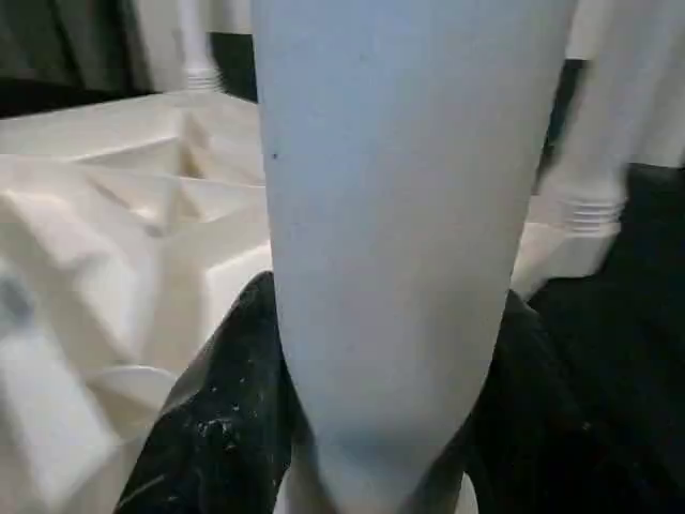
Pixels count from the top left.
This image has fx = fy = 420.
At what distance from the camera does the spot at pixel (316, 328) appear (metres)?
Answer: 0.061 m
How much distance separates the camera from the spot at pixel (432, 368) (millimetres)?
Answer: 61 mm
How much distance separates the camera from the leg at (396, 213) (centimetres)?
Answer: 5.0 cm
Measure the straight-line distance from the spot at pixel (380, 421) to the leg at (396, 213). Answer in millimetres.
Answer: 35 mm
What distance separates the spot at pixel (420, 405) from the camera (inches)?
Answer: 2.5 in
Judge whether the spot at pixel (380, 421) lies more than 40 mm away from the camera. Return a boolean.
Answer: True
